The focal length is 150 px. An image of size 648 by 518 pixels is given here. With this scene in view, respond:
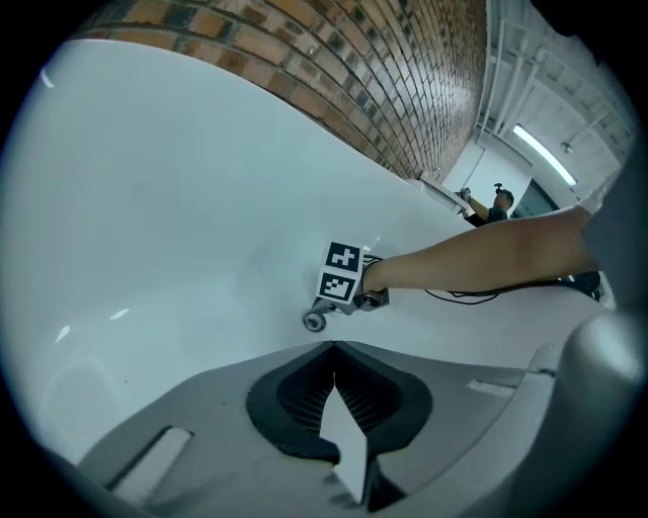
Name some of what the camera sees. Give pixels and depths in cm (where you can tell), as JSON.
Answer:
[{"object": "stopper", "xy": [315, 321], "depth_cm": 38.0}, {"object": "person", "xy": [496, 203]}, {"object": "brick wall", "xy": [344, 60]}]

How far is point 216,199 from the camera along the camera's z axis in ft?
0.759

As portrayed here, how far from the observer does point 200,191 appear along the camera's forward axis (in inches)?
7.99

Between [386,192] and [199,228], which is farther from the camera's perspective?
[386,192]

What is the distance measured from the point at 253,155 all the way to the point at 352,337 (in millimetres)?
483

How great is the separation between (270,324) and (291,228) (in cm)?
24.9

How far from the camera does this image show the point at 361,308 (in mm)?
294

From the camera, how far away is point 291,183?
330 mm

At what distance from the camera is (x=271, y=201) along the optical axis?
32.3cm

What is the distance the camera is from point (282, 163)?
11.33 inches

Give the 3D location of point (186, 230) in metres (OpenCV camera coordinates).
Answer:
(-0.247, -0.055, 0.213)

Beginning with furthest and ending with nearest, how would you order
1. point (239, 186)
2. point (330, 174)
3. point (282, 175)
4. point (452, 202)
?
point (452, 202) > point (330, 174) > point (282, 175) > point (239, 186)

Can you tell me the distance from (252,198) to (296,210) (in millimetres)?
119

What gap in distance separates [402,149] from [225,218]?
0.923 meters

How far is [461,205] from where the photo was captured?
98.3cm

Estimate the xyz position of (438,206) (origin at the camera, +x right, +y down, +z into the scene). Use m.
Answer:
(0.318, -0.153, 0.361)

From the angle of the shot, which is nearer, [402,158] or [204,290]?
[204,290]

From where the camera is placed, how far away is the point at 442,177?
6.678ft
